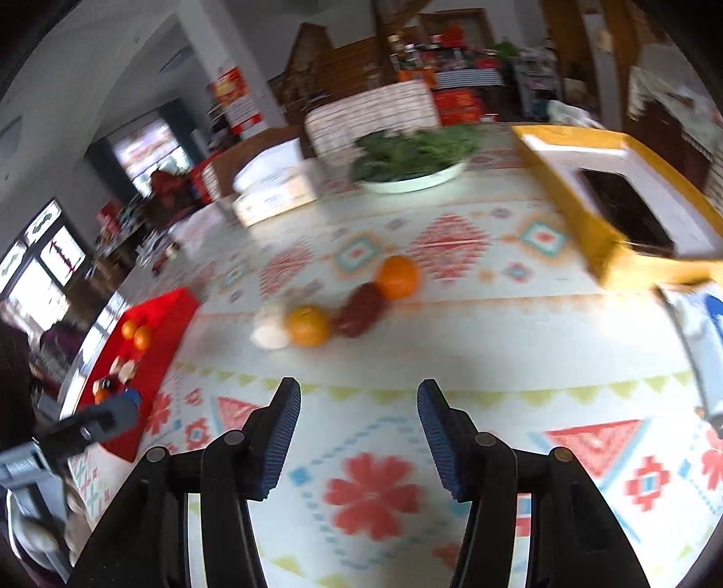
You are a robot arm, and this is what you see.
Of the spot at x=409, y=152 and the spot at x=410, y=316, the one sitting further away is the spot at x=409, y=152.
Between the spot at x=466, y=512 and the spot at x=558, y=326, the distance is 12.8 centimetres.
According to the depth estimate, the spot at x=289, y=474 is 15.0 centimetres from the camera.
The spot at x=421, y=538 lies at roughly 10.3 centimetres from the camera.
